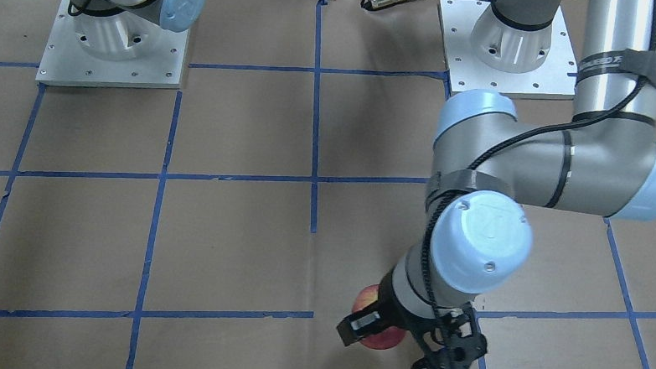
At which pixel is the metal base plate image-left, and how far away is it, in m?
(62, 59), 1.063 m
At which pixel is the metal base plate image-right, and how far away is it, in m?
(556, 75), 1.094 m
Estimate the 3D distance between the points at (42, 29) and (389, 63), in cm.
66.3
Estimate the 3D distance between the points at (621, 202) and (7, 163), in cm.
92.6
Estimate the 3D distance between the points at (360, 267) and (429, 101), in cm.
36.3
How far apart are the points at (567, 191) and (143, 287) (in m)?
0.62
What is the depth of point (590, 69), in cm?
54.1
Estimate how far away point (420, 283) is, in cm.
53.4
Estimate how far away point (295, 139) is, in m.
1.00
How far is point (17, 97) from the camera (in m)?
1.03
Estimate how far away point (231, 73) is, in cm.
108.2
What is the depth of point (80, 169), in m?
0.96
